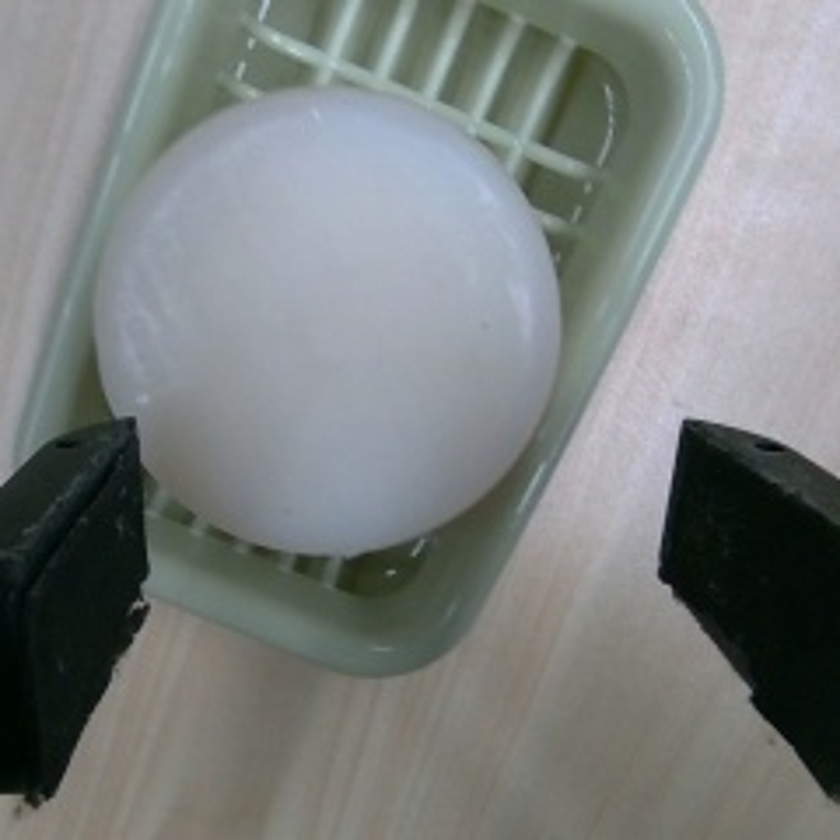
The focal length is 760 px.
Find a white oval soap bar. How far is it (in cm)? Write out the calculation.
Pixel: (327, 316)
Endpoints: (163, 158), (490, 485)
Size in the image = sqrt((490 - 163)^2 + (485 - 158)^2) = 462 px
Physical size: about 6.5 cm
Depth = focal length * physical size / size in the image = 760 * 6.5 / 462 = 10.7 cm
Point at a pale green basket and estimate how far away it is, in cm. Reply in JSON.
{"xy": [572, 78], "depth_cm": 13.2}
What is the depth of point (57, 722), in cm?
7.2
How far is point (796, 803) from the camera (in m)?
0.171
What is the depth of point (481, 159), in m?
0.104
